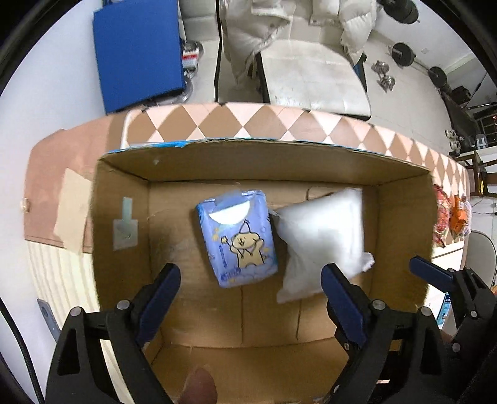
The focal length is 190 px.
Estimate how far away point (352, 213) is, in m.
0.197
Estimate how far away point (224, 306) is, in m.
0.231
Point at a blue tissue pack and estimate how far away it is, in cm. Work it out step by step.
Pixel: (235, 225)
Edges: (229, 193), (247, 283)
Apparent size = √((247 - 229)² + (283 - 193)²) = 92 px
Real size ≈ 10.4 cm
Depth = focal length × real size / apparent size = 190 × 10.4 / 92 = 21.5 cm
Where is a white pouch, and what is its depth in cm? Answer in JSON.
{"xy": [321, 230], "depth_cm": 19.4}
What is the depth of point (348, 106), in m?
0.594
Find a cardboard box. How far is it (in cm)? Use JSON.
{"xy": [263, 350], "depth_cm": 22.7}
